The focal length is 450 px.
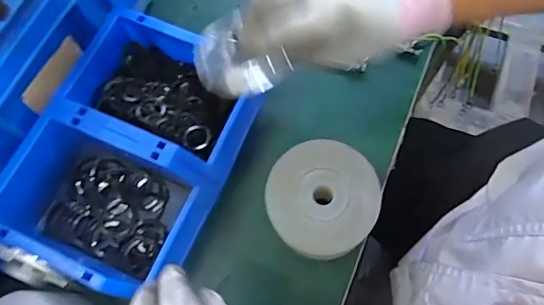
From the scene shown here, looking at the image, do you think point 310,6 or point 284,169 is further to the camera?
point 284,169

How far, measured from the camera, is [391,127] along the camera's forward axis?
43.1 cm

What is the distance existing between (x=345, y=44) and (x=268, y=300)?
8.60 inches

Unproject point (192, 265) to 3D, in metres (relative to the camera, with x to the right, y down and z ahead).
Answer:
(-0.066, 0.093, 0.396)

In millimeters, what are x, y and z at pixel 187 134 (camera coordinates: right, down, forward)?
(-76, -18, 415)

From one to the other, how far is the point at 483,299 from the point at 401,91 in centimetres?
20.3

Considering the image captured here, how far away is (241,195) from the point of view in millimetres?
419

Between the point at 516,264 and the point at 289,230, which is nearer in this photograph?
the point at 516,264

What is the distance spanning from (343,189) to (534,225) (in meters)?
0.14

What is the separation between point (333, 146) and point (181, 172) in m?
0.12

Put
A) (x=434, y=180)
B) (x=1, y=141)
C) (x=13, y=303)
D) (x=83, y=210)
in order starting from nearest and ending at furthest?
1. (x=13, y=303)
2. (x=1, y=141)
3. (x=83, y=210)
4. (x=434, y=180)

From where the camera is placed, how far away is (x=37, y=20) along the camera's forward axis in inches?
13.54

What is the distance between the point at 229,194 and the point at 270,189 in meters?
0.07

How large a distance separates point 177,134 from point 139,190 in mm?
61

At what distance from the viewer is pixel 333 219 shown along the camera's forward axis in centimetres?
34.6

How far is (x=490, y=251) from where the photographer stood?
11.48 inches

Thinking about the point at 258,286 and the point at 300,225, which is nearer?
the point at 300,225

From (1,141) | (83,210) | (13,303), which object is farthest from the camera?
(83,210)

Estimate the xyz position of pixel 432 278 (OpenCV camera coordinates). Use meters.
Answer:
(0.120, 0.093, 0.345)

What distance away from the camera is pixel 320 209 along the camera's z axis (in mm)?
350

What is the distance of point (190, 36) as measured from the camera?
0.39 m

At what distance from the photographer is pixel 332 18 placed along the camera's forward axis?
0.898 feet

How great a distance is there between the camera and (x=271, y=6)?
0.28m
